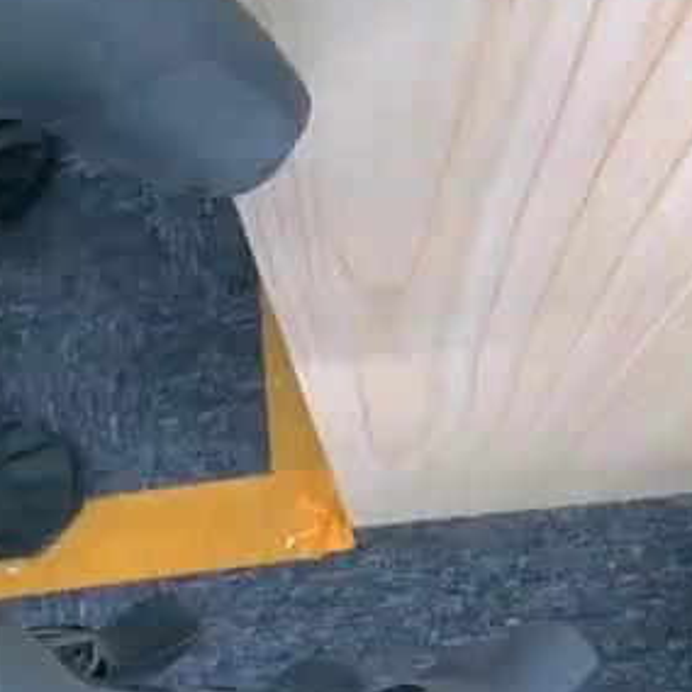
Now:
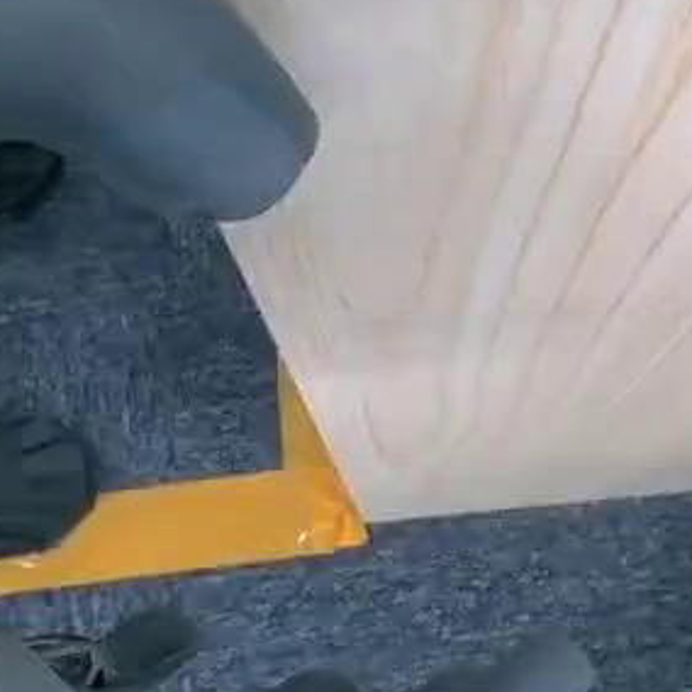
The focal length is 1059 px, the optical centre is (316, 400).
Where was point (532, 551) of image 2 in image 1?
[520, 555]
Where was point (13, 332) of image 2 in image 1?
[1, 337]
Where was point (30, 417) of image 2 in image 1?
[17, 422]
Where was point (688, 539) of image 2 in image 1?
[675, 543]
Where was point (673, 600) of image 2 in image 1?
[661, 604]
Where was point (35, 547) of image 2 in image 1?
[20, 551]
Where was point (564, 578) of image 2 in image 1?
[552, 582]
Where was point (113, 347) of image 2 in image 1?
[101, 353]
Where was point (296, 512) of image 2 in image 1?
[284, 517]
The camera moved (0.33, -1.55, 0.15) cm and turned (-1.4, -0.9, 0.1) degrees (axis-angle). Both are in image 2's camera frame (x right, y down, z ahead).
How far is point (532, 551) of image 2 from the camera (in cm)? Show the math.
Same point in image 1: (520, 555)
Lens distortion: small
Corrected for the turn = (520, 555) rotated by (1.4, 0.9, -0.1) degrees = (537, 529)
Disparity in y = 529 - 551 = -22 px
Pixels from centre = 529 - 400 = 129 px
Depth = (focal length * move down - pixels from centre * move ahead) / disparity = (1059 * (-1.55) - 129 * 0.15) / (-22) = (-1641.45 - 19.35) / (-22) = -1660.8 / (-22) = 75.5 cm
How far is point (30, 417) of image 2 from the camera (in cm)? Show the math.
Same point in image 1: (17, 422)
Lens distortion: small
Corrected for the turn = (17, 422) rotated by (1.4, 0.9, -0.1) degrees = (35, 397)
Disparity in y = 397 - 417 = -20 px
Pixels from centre = 397 - 400 = -3 px
Depth = (focal length * move down - pixels from centre * move ahead) / disparity = (1059 * (-1.55) - (-3) * 0.15) / (-20) = (-1641.45 - (-0.45)) / (-20) = -1641 / (-20) = 82.0 cm
